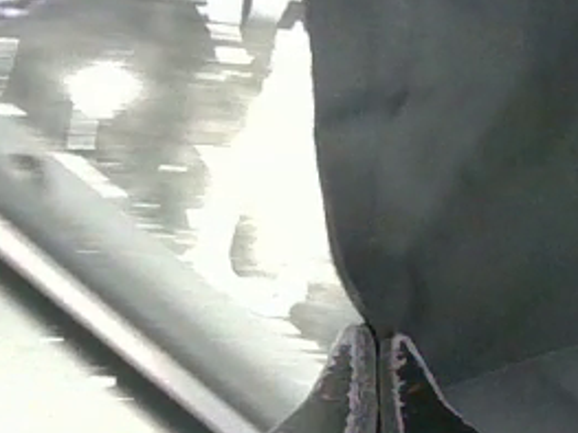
<question>distance from the surface at (535, 341) to the surface at (258, 396)? Use a full sentence.</question>
<answer>From the surface at (535, 341) to the surface at (258, 396) it is 0.089 metres.</answer>
<question>nearer the camera? the surface at (284, 115) or the surface at (467, 363)
Use a full sentence.</question>
<answer>The surface at (284, 115) and the surface at (467, 363) differ in depth, and the closer of them is the surface at (467, 363).</answer>
<question>When you look at this photo, can you tell me which of the two, the surface at (258, 396) or the surface at (519, 348), is positioned farther away from the camera that took it? Use a full sentence.</question>
<answer>Of the surface at (258, 396) and the surface at (519, 348), the one sitting further away is the surface at (258, 396).</answer>
<question>What's the depth to the surface at (99, 207)? Use a full sentence.</question>
<answer>The surface at (99, 207) lies at roughly 0.225 metres from the camera.</answer>
